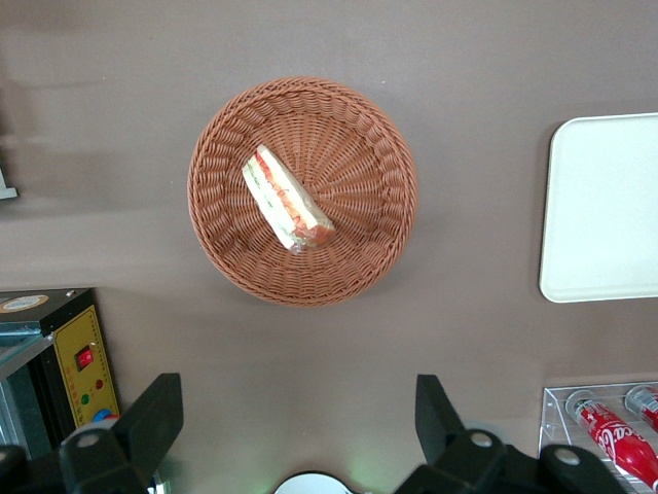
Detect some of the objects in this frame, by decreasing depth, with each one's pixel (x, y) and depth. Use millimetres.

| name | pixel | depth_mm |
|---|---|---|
| clear plastic bin | [556, 426] | 663 |
| white tray | [600, 239] | 582 |
| red soda bottle | [627, 450] | 541 |
| round wicker basket | [354, 162] | 536 |
| black yellow toaster machine | [56, 380] | 503 |
| wrapped sandwich | [293, 216] | 452 |

